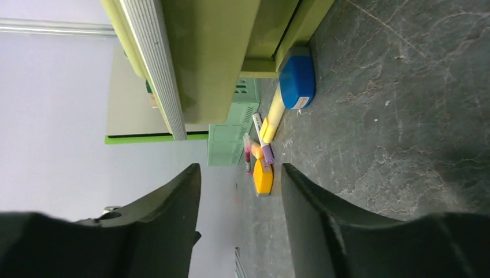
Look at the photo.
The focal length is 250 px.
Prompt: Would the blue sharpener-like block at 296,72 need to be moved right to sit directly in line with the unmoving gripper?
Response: no

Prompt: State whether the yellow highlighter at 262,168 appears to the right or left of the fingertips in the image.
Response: right

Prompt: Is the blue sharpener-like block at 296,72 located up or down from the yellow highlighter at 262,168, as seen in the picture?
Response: up

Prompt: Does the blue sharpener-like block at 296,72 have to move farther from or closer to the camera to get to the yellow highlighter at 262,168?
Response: farther

